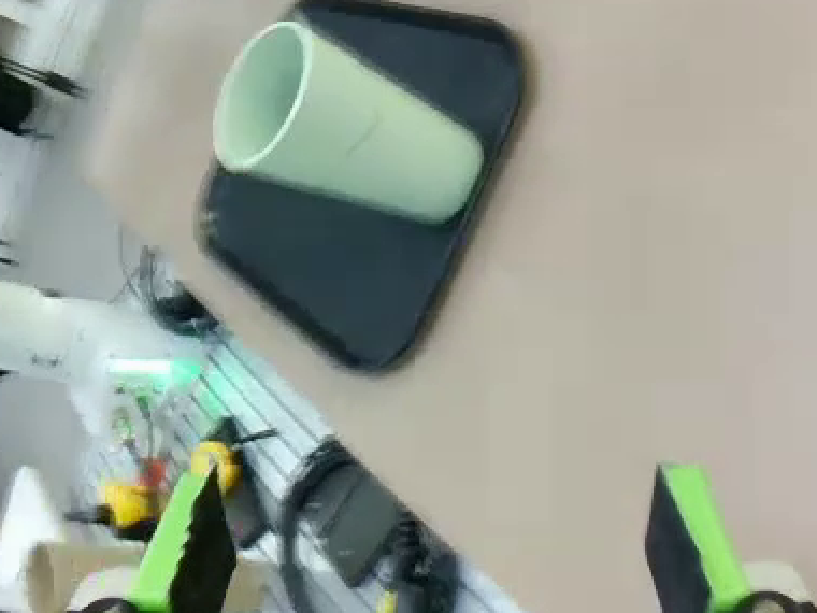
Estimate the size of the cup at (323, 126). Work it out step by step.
True size ≈ 16.9 cm
Endpoints: (227, 78), (465, 197)
Size in the image = √((465 - 227)² + (197 - 78)²) = 266 px
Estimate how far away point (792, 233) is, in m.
0.359
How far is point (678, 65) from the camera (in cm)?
42.2
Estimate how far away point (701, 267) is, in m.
0.390
